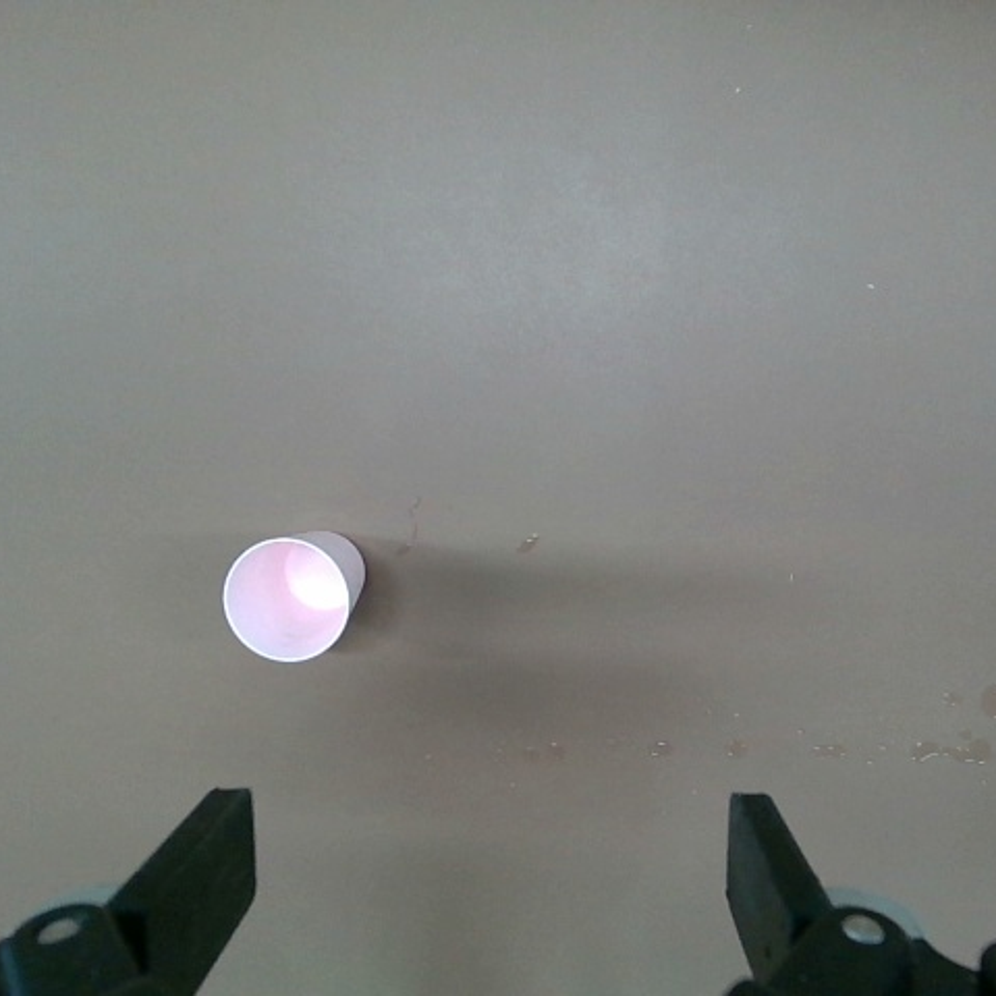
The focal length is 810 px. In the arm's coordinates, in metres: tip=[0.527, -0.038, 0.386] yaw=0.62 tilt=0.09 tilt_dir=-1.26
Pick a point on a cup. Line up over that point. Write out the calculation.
Cup: at (293, 590)
Going straight down, the gripper lands at: (547, 496)
Error right in the picture ≈ -0.177 m
Error up in the picture ≈ -0.060 m
Picture right, in the arm's axes = (cos(yaw), sin(yaw)) = (cos(0.62), sin(0.62)) = (0.814, 0.581)
Picture up, in the arm's axes = (-sin(yaw), cos(yaw)) = (-0.581, 0.814)
Move = error right · picture right + error up · picture up = -0.177 · (0.814, 0.581) + (-0.060) · (-0.581, 0.814) = (-0.109, -0.152) m
New position = tip + move = (0.527, -0.038) + (-0.109, -0.152) = (0.418, -0.190) m
Distance to move = √((-0.109)² + (-0.152)²) = 0.187 m
Lined up already (within 0.02 m)? 0.187 ≥ 0.02, so no
